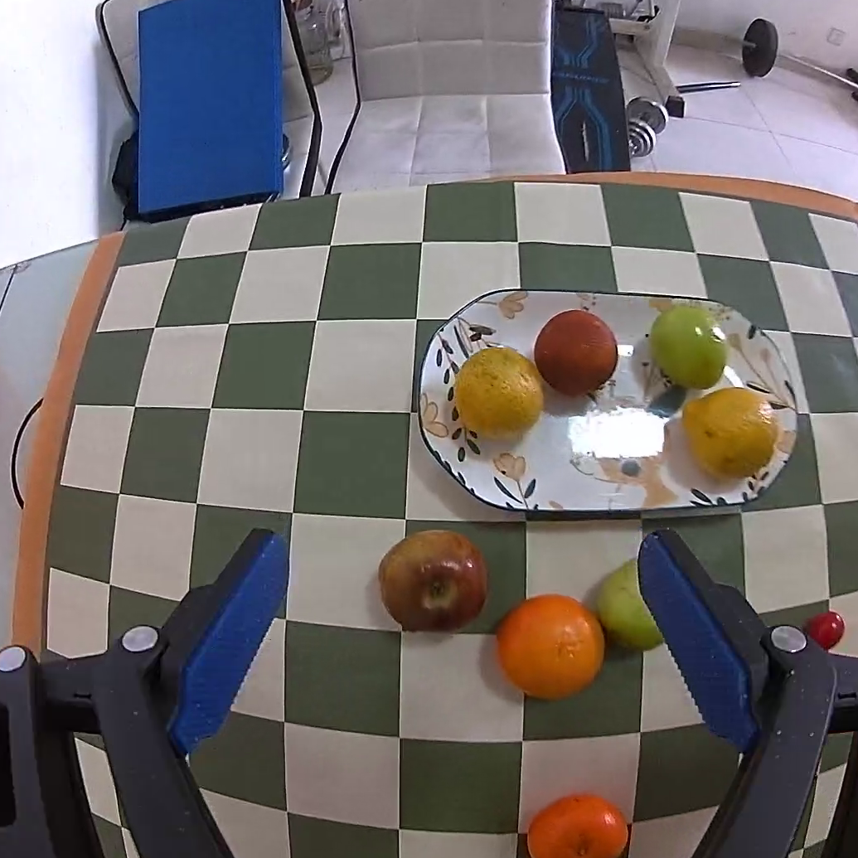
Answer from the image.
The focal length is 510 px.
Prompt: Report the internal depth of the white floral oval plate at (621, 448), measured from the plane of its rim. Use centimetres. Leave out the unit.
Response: 2.0

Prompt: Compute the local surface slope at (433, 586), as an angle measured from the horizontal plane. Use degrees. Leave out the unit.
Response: 9

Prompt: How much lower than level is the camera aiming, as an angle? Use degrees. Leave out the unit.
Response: 72

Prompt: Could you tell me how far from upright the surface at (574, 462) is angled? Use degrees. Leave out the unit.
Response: 84

